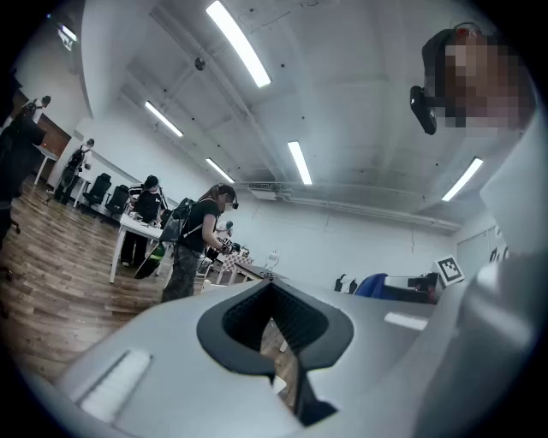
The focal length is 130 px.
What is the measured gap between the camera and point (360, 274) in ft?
8.737

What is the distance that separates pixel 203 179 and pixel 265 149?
291.1 centimetres

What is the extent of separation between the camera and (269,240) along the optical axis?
4.104 m

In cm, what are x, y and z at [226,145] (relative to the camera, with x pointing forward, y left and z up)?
(344.1, 127.0, 207.4)

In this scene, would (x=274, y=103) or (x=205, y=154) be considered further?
(x=205, y=154)

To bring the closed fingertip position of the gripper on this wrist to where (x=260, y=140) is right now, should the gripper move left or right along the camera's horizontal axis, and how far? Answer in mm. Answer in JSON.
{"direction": "left", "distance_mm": 229}

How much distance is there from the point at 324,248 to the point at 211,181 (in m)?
4.869

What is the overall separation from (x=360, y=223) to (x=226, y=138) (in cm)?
439.2

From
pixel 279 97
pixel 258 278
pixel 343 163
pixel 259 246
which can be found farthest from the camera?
pixel 259 246

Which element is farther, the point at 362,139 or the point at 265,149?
the point at 265,149

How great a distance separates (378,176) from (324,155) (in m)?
1.671

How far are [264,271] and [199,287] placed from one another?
128.8 centimetres

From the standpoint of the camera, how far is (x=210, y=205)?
1067 millimetres

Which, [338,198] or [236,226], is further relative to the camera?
[236,226]

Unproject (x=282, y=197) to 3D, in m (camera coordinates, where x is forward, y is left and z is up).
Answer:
(4.131, -0.404, 0.609)

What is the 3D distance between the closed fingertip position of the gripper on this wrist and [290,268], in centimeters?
369.2

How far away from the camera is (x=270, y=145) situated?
291.6 centimetres

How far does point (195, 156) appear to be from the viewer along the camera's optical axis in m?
4.052

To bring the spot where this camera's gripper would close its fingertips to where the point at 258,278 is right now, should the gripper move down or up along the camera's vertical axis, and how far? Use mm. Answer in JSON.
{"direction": "down", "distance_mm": 786}

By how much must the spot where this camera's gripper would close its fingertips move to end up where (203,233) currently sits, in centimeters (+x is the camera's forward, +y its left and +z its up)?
(89.6, 56.1, -9.8)

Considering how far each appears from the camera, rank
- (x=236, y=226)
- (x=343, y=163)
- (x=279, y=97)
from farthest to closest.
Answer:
1. (x=236, y=226)
2. (x=343, y=163)
3. (x=279, y=97)

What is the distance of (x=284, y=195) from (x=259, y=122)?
216.6cm

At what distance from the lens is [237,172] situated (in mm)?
4581

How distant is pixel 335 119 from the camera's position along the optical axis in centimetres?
204.1

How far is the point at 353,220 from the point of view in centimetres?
326.6

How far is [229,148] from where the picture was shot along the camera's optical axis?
11.529 ft

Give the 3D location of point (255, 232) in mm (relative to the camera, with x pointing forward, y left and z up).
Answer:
(4457, 489, -571)
